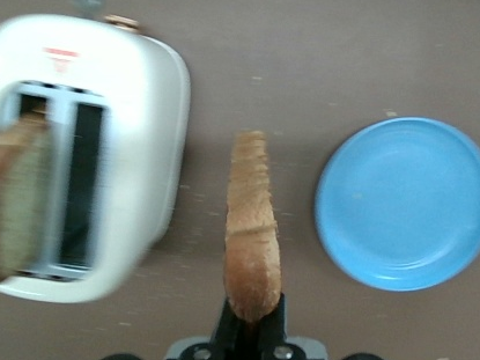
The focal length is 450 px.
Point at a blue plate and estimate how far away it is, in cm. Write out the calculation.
Pixel: (407, 190)
Endpoints: (405, 118), (405, 289)
Size in pixels = 289 − 118 = 171 px
Physical size ≈ 19.7 cm
Depth = focal length × physical size / size in pixels = 450 × 19.7 / 171 = 51.8 cm
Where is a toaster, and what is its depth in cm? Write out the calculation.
Pixel: (109, 86)
Endpoints: (41, 300), (81, 19)
Size in pixels = √((81 − 41)² + (300 − 19)²) = 284 px
Physical size ≈ 21.6 cm
Depth = focal length × physical size / size in pixels = 450 × 21.6 / 284 = 34.2 cm
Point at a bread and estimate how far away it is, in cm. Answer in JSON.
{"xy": [252, 252], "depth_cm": 14.1}
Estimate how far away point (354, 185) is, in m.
0.508
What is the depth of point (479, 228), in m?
0.510
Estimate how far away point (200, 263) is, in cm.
51.7
